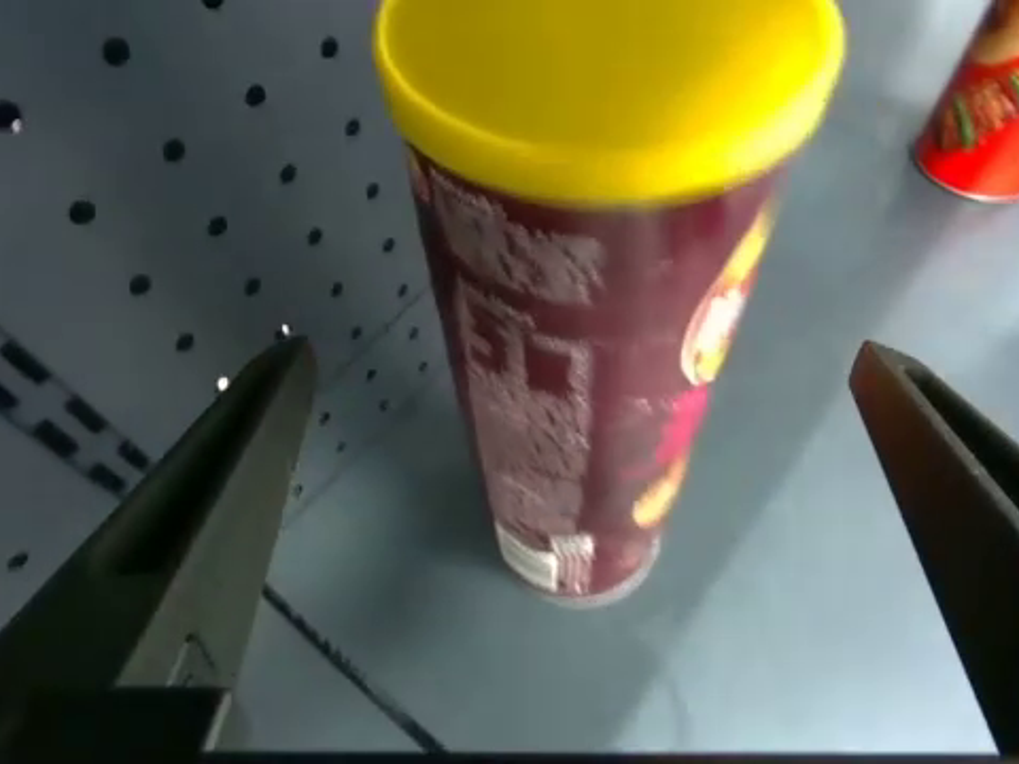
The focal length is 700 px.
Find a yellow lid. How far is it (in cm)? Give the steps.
Pixel: (606, 102)
Edges: (389, 101), (824, 101)
Size in the image = 824 − 389 = 435 px
Actual size ≈ 5.8 cm
Distance = focal length × actual size ÷ size in the image = 700 × 5.8 ÷ 435 = 9.3 cm
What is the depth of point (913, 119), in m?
0.407
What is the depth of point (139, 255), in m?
0.179
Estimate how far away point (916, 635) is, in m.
0.249
